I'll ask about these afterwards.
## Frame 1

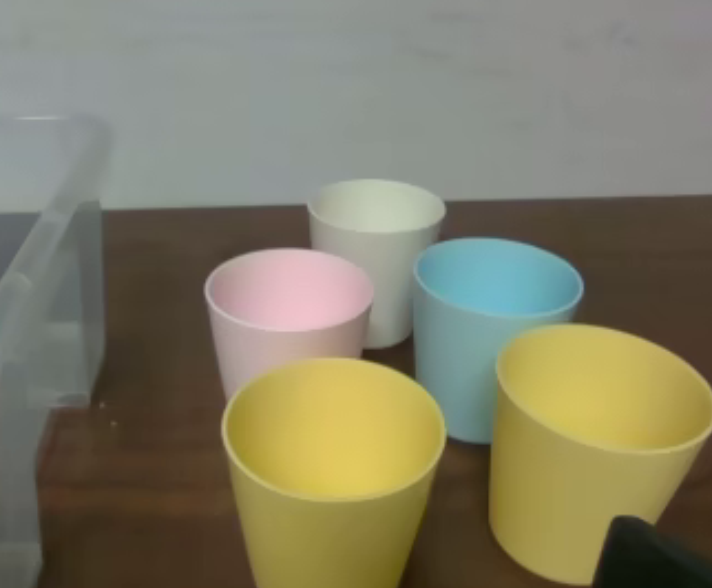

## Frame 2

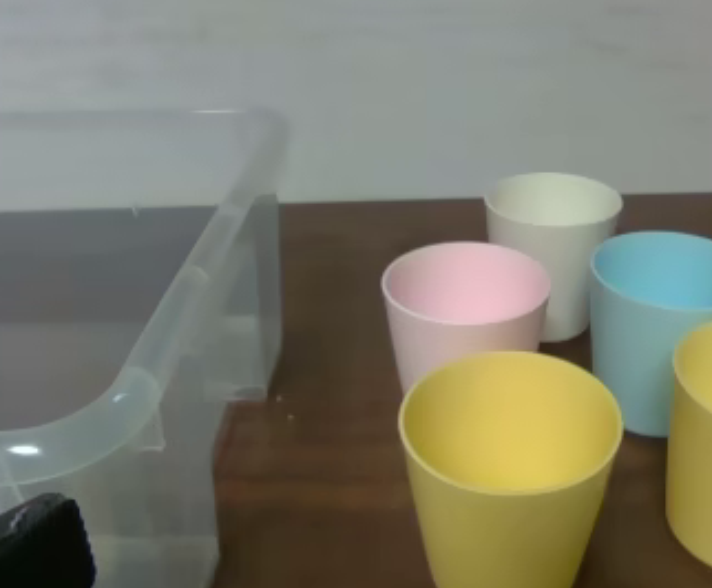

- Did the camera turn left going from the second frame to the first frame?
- No.
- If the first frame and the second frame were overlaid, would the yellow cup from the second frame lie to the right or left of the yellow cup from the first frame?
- Right.
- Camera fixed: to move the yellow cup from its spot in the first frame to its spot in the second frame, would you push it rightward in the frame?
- Yes.
